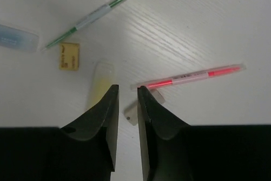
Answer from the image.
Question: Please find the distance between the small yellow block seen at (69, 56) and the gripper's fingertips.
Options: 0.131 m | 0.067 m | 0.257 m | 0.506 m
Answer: 0.131 m

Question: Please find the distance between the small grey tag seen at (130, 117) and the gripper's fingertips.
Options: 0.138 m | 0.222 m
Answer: 0.138 m

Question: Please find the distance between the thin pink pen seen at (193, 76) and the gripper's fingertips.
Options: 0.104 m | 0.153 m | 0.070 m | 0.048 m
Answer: 0.153 m

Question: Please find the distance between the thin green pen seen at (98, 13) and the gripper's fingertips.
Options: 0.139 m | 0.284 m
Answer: 0.139 m

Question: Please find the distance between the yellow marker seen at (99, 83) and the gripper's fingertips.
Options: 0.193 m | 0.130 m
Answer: 0.130 m

